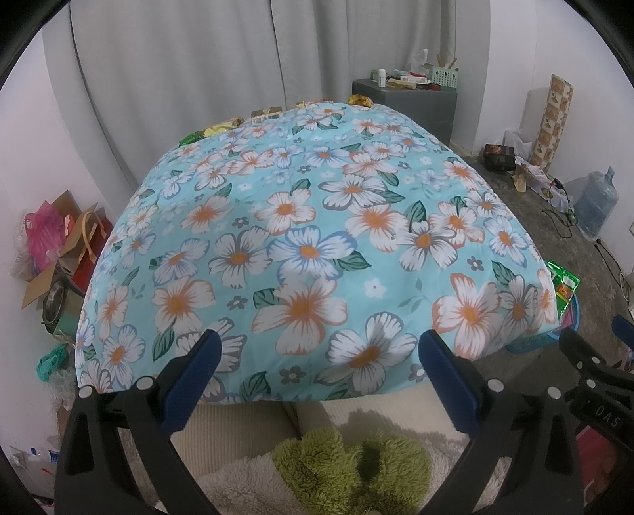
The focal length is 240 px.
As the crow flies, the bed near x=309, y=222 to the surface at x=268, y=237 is 4.3 centimetres.
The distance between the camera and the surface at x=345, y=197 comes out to 26.1 centimetres.
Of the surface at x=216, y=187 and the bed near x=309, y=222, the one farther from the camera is the surface at x=216, y=187.
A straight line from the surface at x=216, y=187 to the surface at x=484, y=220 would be 34.8 centimetres long.
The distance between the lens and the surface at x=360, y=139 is 35.9 centimetres.
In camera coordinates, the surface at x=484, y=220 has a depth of 22.8 centimetres.
